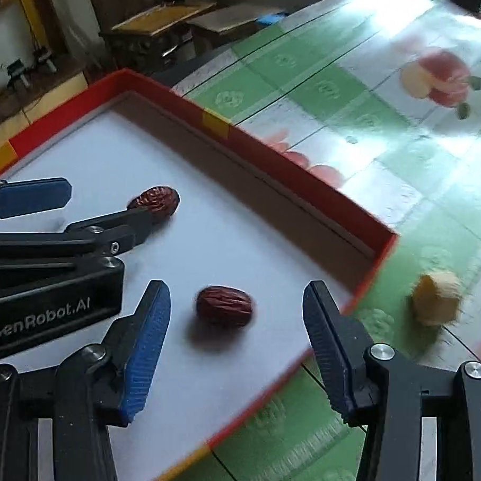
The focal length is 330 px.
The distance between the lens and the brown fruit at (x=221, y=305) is 14.2 cm.
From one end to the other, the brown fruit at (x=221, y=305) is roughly 2.7 cm.
